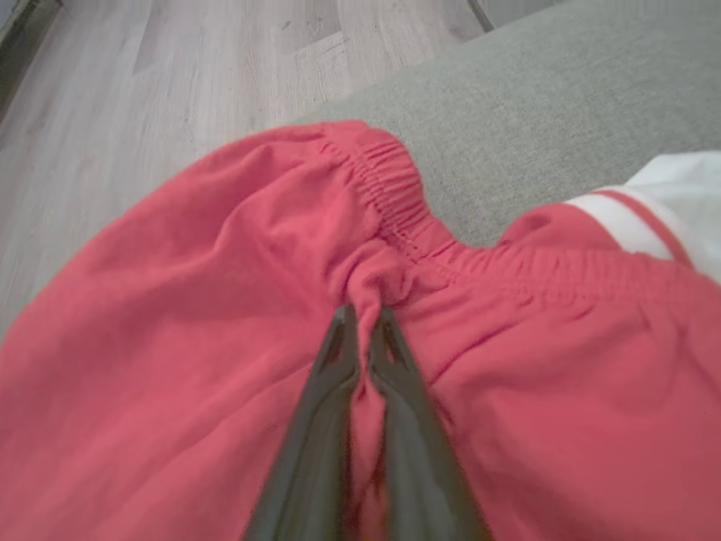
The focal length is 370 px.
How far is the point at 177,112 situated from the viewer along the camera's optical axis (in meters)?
1.105

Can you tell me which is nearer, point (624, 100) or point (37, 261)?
point (624, 100)

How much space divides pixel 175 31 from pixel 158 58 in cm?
14.1

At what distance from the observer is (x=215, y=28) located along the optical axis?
1.260 meters

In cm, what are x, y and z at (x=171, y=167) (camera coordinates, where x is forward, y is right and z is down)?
(98.4, -50.1, -27.2)

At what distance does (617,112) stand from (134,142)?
1.277 m

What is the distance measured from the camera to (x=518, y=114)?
193 mm

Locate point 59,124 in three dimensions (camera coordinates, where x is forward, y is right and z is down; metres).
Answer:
(1.390, -1.146, -0.559)

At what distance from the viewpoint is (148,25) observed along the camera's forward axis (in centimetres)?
150.7

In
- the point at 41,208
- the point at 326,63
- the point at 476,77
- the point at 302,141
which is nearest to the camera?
the point at 302,141

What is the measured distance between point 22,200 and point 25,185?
86 millimetres

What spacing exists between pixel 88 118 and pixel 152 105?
1.111 feet

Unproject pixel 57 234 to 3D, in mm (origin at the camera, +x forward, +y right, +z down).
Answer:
(1049, -875, -104)

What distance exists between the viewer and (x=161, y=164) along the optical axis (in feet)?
3.319

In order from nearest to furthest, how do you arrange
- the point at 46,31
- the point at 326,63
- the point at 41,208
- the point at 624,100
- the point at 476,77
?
the point at 624,100 → the point at 476,77 → the point at 326,63 → the point at 41,208 → the point at 46,31

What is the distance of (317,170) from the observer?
0.130m

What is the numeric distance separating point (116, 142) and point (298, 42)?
648mm

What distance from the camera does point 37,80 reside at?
1.718 meters

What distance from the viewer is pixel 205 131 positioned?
1.002m

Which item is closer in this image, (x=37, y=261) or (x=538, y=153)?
(x=538, y=153)

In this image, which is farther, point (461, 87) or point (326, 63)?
point (326, 63)

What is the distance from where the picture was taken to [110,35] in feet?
5.318

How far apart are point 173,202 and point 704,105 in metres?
0.227
